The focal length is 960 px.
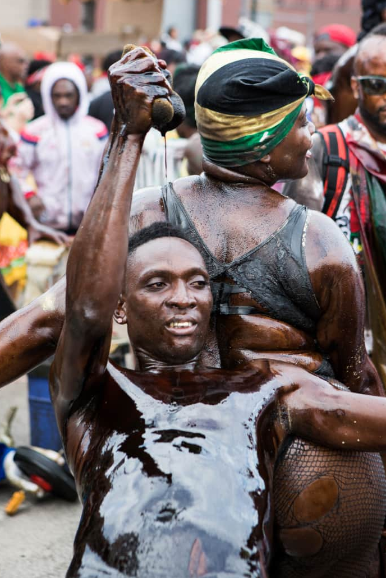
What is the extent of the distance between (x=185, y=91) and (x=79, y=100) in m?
2.11

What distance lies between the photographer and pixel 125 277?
7.73 feet

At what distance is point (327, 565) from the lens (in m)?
2.40

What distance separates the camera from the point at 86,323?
2100 millimetres

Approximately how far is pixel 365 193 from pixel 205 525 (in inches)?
86.5

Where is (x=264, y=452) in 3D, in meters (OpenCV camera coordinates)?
(0.16, 0.37, 2.19)

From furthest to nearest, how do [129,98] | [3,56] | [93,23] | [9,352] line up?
[93,23]
[3,56]
[9,352]
[129,98]

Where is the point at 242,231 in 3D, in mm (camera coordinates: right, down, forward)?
(127, -147, 2440)

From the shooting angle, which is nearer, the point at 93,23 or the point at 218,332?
the point at 218,332

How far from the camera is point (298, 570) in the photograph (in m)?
2.42

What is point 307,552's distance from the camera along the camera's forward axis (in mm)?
2331

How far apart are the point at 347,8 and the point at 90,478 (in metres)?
30.8

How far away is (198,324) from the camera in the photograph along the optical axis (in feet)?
7.49

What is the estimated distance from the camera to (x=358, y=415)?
7.34 ft

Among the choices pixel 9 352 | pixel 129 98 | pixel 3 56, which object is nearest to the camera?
pixel 129 98

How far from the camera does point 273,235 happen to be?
7.92 feet

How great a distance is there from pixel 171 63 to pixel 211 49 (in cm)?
76

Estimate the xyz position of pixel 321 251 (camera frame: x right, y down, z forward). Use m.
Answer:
(0.32, -0.09, 2.39)

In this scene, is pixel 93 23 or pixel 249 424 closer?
pixel 249 424

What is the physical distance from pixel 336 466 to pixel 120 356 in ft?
9.22

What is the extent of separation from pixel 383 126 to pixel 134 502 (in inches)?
95.6

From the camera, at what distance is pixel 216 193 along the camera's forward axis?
2.51m
